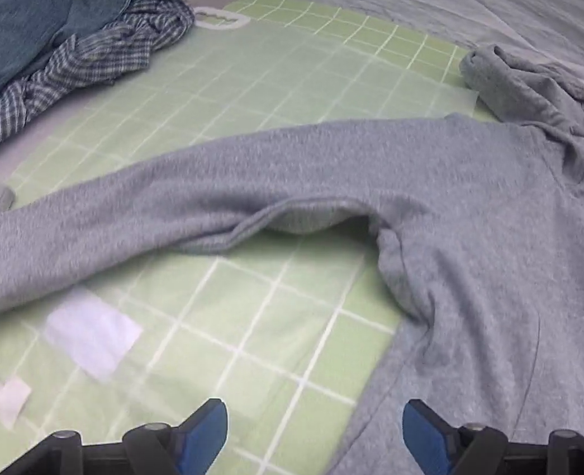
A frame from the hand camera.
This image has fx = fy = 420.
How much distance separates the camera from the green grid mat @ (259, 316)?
22.6 centimeters

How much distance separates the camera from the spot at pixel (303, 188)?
26.9 centimeters

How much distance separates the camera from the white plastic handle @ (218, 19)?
46.8 centimeters

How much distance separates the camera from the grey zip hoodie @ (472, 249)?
22.9 centimeters

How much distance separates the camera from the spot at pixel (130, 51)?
37.1 centimeters

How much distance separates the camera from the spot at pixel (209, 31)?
43.9 centimeters

